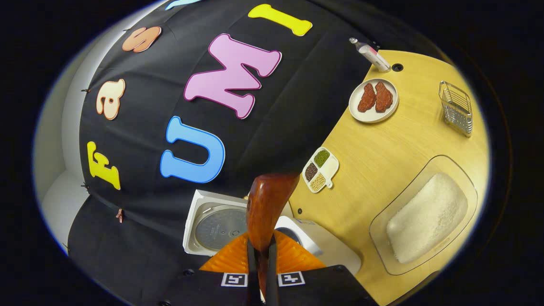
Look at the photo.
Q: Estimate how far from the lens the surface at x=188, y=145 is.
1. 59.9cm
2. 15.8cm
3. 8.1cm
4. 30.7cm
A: 1
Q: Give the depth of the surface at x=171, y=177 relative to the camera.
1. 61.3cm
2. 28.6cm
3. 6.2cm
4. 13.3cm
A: 1
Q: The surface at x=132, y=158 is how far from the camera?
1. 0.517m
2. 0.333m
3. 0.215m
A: 1
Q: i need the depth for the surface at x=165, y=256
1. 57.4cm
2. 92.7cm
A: 1
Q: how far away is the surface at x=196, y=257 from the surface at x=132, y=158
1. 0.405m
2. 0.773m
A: 2
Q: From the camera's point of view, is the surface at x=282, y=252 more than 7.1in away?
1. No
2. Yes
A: 1
